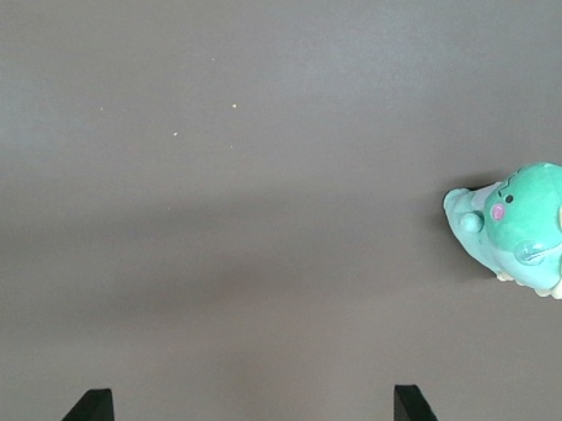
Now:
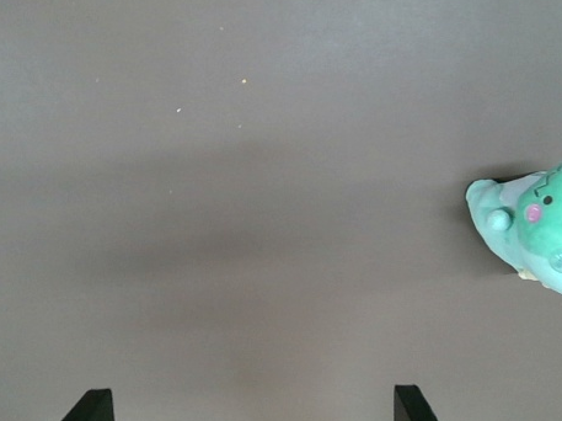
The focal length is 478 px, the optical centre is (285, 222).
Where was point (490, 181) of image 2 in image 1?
[464, 190]
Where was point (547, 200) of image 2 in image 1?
[509, 198]
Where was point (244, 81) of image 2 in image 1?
[234, 106]
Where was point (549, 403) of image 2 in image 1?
[538, 405]
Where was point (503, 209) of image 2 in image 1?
[474, 213]
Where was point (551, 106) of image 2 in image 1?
[516, 119]
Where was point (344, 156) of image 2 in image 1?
[329, 172]
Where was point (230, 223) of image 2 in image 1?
[225, 237]
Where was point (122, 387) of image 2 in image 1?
[125, 400]
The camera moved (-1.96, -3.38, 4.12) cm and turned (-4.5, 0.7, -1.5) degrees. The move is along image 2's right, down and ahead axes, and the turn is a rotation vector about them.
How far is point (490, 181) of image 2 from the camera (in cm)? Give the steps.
Same point in image 1: (464, 190)
Lens distortion: small
Without the rotation = (464, 190) rotated by (4.5, -0.7, 1.5) degrees = (460, 157)
Shift in x = 460 - 490 = -30 px
Pixels from centre = 460 - 285 = 175 px
Depth = (focal length * move right - pixels from centre * move ahead) / shift = (478 * (-1.96) - 175 * 4.12) / (-30) = (-936.88 - 721) / (-30) = -1657.88 / (-30) = 55.3 cm
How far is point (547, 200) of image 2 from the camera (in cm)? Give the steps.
Same point in image 1: (509, 198)
Lens distortion: small
Without the rotation = (509, 198) rotated by (4.5, -0.7, 1.5) degrees = (504, 166)
Shift in x = 504 - 547 = -43 px
Pixels from centre = 504 - 285 = 219 px
Depth = (focal length * move right - pixels from centre * move ahead) / shift = (478 * (-1.96) - 219 * 4.12) / (-43) = (-936.88 - 902.28) / (-43) = -1839.16 / (-43) = 42.8 cm
